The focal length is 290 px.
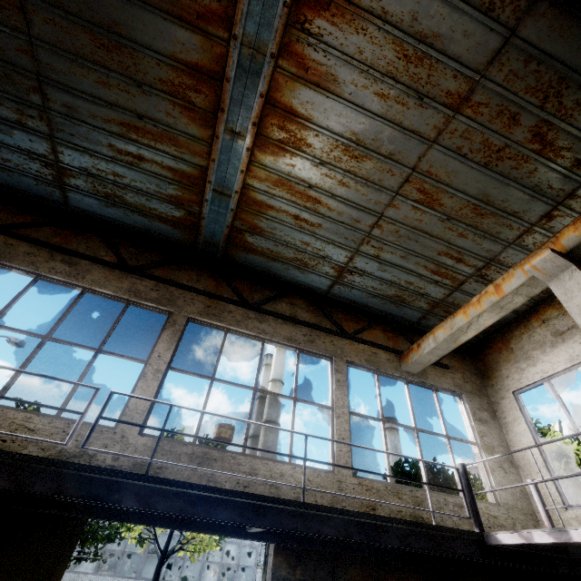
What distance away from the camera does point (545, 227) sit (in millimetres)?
6512

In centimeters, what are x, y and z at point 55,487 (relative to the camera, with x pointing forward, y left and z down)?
(248, 200, 168)

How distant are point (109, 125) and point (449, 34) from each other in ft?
20.6

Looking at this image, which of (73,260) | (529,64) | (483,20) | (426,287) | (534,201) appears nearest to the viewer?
(483,20)

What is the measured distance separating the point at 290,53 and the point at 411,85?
213 cm

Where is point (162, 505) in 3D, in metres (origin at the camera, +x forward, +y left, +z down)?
(2.65, 1.16, 1.96)

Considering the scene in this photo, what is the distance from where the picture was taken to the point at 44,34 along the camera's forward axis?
4.87 meters

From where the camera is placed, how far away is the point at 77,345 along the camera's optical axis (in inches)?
219

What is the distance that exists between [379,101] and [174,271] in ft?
19.1

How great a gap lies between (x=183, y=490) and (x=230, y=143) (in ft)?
19.2

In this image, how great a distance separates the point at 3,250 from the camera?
6.15 meters

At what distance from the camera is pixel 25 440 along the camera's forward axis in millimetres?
4387

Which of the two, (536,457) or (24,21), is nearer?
(24,21)

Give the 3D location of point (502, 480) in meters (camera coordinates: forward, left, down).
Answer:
(6.92, -5.05, 4.53)

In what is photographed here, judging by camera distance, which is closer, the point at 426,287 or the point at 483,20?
the point at 483,20

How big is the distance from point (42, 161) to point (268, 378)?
48632 mm

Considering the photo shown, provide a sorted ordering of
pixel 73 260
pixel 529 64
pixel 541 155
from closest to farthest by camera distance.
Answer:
pixel 529 64, pixel 541 155, pixel 73 260

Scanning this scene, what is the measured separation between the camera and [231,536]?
4234mm

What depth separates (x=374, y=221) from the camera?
6.88 metres

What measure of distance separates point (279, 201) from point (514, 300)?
533 cm

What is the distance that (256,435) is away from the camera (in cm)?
4444

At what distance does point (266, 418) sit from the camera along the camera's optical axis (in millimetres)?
40062
